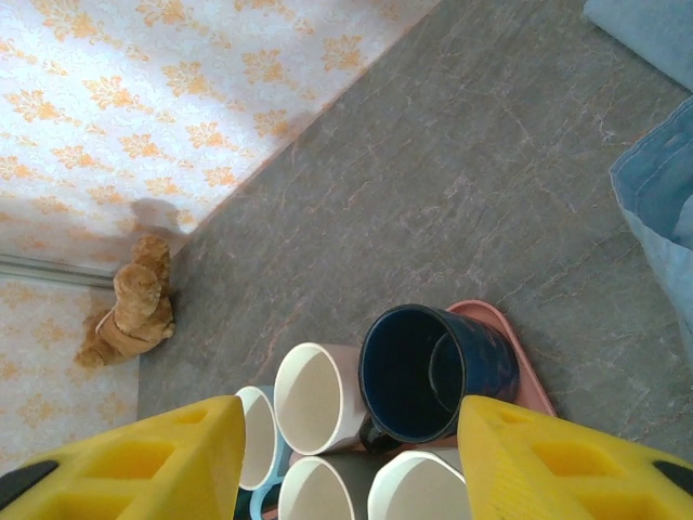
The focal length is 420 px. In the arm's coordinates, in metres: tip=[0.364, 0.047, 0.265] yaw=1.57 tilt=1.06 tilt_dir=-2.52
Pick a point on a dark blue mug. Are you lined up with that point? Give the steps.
Dark blue mug: at (433, 368)
Where the gripper would land if it went straight down: (645, 404)
Error right in the image ≈ -0.141 m
Error up in the image ≈ 0.029 m
Image right, in the arm's axes = (cos(yaw), sin(yaw)) = (cos(1.57), sin(1.57)) = (0.001, 1.000)
Image up, in the arm's axes = (-sin(yaw), cos(yaw)) = (-1.000, 0.001)
Move = error right × image right + error up × image up = -0.141 × (0.001, 1.000) + 0.029 × (-1.000, 0.001) = (-0.029, -0.141) m
Goal = tip + move = (0.364, 0.047) + (-0.029, -0.141) = (0.335, -0.094) m
Distance to move = √((-0.029)² + (-0.141)²) = 0.144 m
Lined up (within 0.02 m)? 0.144 ≥ 0.02, so no
